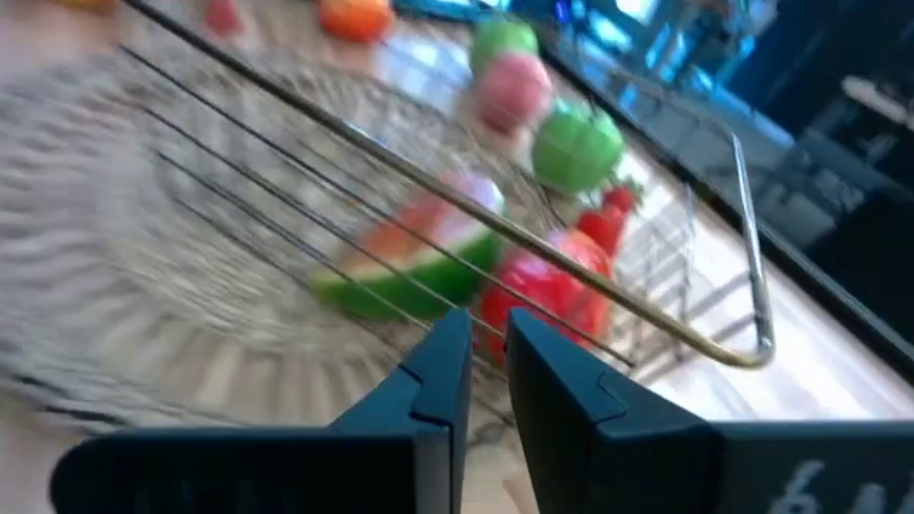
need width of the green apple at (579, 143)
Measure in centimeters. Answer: Somewhere near 7.3cm.
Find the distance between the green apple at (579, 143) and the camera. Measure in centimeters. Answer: It's roughly 38.6cm from the lens.
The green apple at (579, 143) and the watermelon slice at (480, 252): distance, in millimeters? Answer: Close to 173mm.
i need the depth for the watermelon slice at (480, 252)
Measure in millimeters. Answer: Approximately 268mm.
